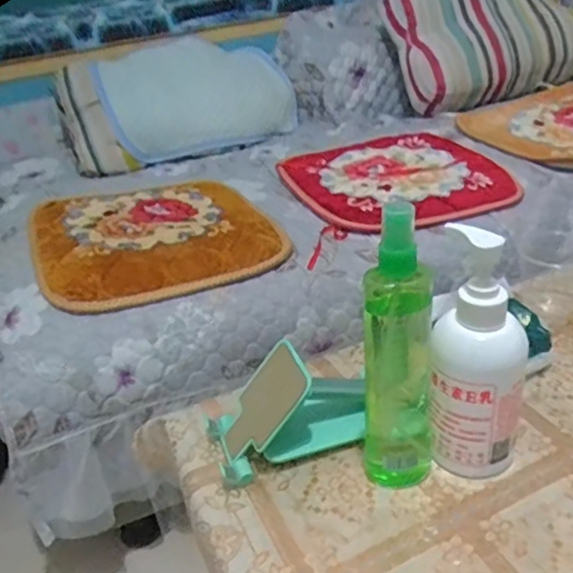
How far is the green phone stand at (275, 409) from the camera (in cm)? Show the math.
Edges: (211, 439), (362, 380)
True span ~ 12.5 cm
Apparent span = sqrt((362 - 211)**2 + (439 - 380)**2) = 162 px
Focal length ~ 590 px
Distance from the camera = focal length * true span / apparent span = 590 * 12.5 / 162 = 45.5 cm
